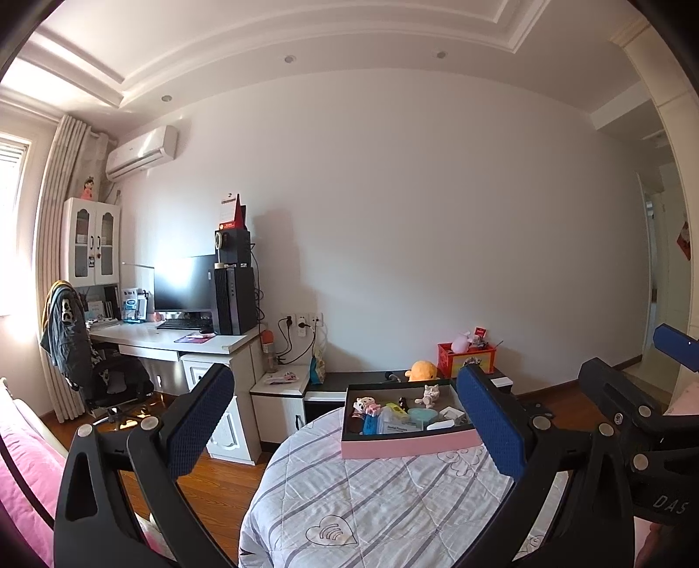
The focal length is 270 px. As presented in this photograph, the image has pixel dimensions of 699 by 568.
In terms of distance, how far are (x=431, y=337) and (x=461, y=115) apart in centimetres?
162.7

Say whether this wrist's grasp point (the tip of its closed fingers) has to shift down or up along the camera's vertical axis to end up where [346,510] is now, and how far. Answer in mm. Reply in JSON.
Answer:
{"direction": "down", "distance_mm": 298}

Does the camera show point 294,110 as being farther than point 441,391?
Yes

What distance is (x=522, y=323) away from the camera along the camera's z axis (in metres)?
1.598

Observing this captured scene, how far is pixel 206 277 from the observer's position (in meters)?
1.540

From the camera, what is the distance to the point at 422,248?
1620 mm

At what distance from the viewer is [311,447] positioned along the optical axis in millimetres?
472

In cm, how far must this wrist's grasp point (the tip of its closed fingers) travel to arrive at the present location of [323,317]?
154.9

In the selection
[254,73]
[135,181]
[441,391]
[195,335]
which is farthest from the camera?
[135,181]

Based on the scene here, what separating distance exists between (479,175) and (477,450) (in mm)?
1738

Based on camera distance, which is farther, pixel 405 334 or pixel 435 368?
pixel 405 334

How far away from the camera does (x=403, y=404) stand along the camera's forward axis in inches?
24.00

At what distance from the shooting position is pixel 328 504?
0.314 meters

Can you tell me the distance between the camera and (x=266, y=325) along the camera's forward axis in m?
1.673

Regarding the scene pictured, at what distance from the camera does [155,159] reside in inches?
63.56

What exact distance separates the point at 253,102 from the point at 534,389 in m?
3.137

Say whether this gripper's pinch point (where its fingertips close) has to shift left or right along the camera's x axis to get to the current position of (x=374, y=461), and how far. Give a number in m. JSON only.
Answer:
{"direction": "right", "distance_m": 0.059}

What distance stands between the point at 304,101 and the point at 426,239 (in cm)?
133.6

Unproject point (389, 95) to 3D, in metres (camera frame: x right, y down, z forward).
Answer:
(0.336, -1.397, 1.581)

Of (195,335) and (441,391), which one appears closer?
(441,391)

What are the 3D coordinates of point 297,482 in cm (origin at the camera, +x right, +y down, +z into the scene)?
(-7.8, 33.1, 36.5)

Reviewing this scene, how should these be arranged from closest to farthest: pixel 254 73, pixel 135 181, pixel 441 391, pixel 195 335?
pixel 441 391 < pixel 195 335 < pixel 254 73 < pixel 135 181

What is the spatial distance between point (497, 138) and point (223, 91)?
2.210 metres

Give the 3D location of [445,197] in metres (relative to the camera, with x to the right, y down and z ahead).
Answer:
(0.665, -0.588, 1.599)

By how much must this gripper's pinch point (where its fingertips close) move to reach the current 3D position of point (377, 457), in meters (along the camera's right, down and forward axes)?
(0.065, 0.288, 0.305)

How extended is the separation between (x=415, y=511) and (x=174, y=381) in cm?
219.9

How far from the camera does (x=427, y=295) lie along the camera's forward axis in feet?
5.343
